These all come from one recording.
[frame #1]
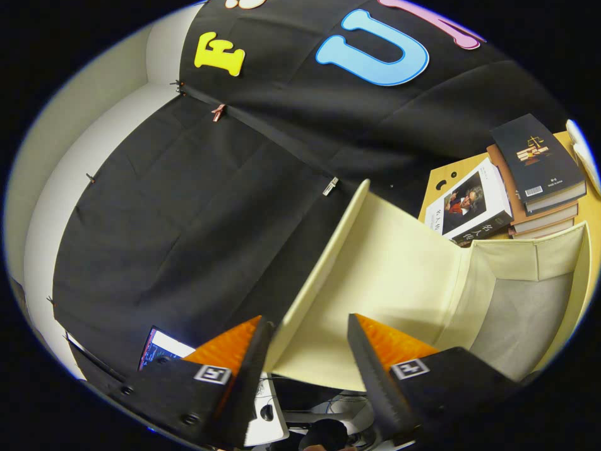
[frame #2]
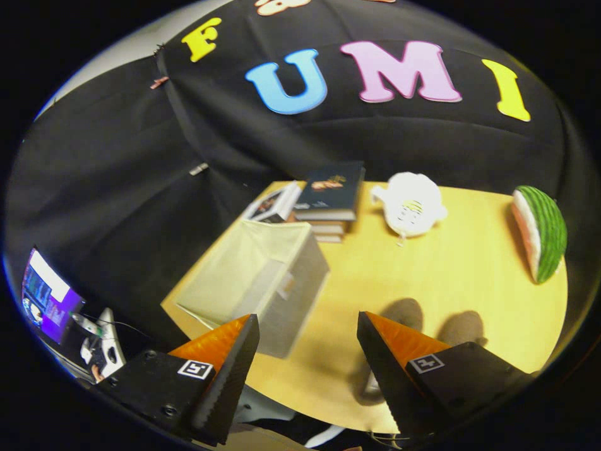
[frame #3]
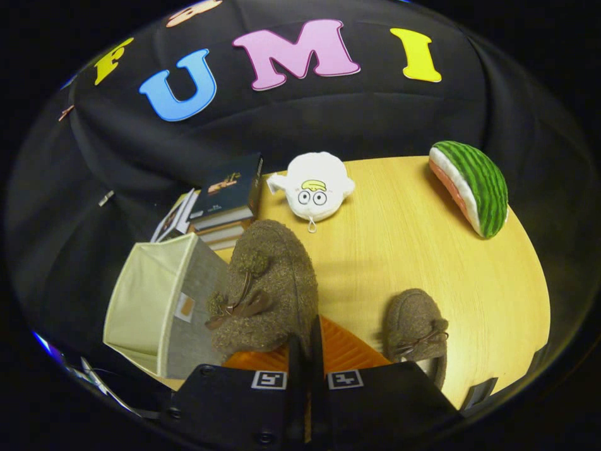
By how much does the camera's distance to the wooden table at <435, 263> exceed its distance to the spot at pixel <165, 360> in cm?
Roughly 16.7 centimetres

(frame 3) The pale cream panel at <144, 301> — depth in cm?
Roughly 32.0 centimetres

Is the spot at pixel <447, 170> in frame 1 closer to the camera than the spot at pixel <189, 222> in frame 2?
Yes

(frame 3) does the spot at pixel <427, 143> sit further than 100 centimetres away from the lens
No

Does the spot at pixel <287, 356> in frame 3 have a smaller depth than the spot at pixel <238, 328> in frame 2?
Yes

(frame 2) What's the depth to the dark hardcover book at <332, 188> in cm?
Roughly 54.5 centimetres

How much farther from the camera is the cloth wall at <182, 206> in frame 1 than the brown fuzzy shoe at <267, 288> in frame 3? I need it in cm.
65.8 centimetres

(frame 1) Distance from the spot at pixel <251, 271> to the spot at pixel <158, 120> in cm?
Roughly 110.5 centimetres

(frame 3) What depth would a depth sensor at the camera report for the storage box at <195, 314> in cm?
Roughly 24.0 centimetres

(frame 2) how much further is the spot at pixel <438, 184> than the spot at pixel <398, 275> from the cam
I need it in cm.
Roughly 28.0 centimetres

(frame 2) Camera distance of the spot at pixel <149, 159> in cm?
Roughly 79.9 centimetres

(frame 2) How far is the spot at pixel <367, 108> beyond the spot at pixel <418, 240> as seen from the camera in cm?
Roughly 15.1 centimetres

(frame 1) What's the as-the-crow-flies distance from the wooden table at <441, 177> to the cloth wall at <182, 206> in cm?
Roughly 104.5 centimetres

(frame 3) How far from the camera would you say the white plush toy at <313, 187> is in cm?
Roughly 42.5 centimetres

